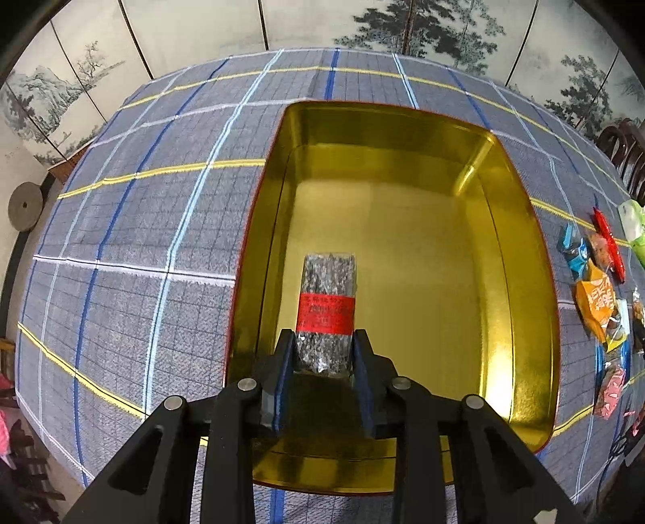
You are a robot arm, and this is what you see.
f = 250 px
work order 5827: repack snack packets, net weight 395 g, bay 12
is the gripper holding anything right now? it looks like its two black fingers are on either side of the end of the red-labelled pack, but i can't tell if they're actually gripping it.
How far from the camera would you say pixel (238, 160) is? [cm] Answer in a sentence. The depth of pixel (238, 160) is 19.7 cm.
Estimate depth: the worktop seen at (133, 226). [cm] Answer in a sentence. In this image, the depth of the worktop seen at (133, 226) is roughly 17.8 cm.
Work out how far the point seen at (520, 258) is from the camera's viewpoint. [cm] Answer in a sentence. The distance between the lens and the point seen at (520, 258) is 13.2 cm.
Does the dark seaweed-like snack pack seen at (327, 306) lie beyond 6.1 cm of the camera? yep
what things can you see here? there's a shiny gold tray, a clear pack with a red label, a plaid tablecloth, some colorful snack packets and a black gripper.
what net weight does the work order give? the work order gives a net weight of 395 g.
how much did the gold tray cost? i can't tell what the tray cost from a photo.
